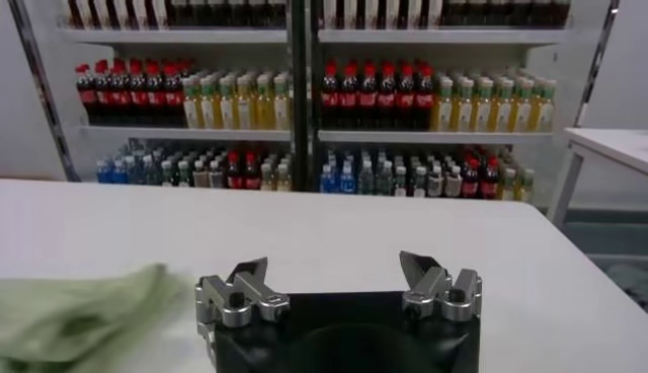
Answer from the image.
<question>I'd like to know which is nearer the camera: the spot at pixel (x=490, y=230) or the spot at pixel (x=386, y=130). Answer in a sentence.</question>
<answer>Of the spot at pixel (x=490, y=230) and the spot at pixel (x=386, y=130), the camera is closer to the spot at pixel (x=490, y=230).</answer>
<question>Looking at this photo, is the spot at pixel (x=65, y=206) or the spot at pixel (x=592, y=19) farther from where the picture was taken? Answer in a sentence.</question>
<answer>Of the pair the spot at pixel (x=65, y=206) and the spot at pixel (x=592, y=19), the one farther out is the spot at pixel (x=592, y=19).</answer>
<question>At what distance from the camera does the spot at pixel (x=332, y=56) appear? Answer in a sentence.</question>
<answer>The spot at pixel (x=332, y=56) lies at roughly 1.448 m from the camera.</answer>
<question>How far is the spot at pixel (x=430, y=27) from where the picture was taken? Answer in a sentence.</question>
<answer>The distance between the lens and the spot at pixel (x=430, y=27) is 1.190 m.</answer>
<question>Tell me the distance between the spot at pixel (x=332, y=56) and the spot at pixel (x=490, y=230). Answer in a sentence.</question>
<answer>The spot at pixel (x=332, y=56) and the spot at pixel (x=490, y=230) are 1.156 m apart.</answer>
